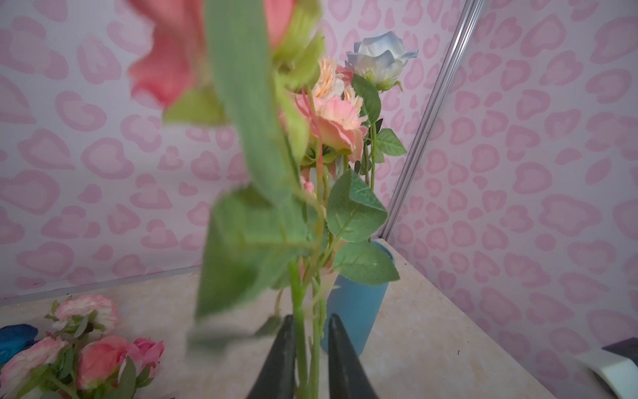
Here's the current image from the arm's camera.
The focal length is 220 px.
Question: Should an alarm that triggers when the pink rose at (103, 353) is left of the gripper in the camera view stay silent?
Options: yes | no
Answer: no

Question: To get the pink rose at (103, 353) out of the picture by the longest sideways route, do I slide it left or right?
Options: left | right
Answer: right

